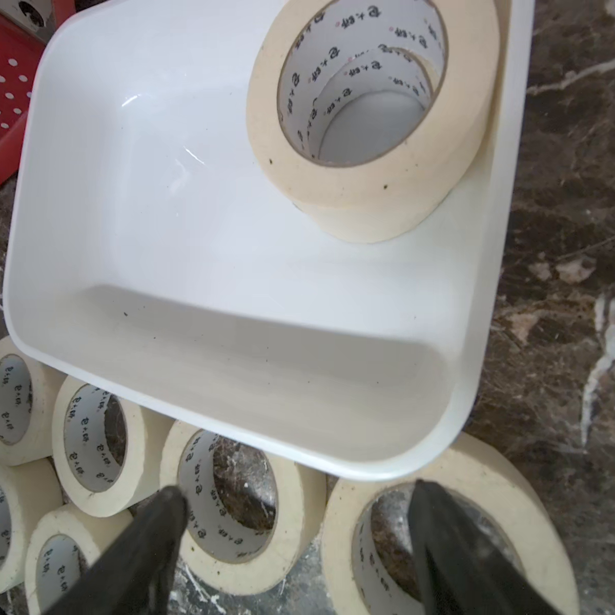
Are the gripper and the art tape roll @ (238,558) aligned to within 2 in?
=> no
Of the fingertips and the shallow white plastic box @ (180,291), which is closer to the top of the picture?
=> the shallow white plastic box @ (180,291)
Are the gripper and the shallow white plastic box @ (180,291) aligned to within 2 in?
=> no
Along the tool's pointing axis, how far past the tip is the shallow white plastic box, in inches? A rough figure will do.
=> around 8 in
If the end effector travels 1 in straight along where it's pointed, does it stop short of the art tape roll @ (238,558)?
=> yes
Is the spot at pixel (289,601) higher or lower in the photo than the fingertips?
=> lower
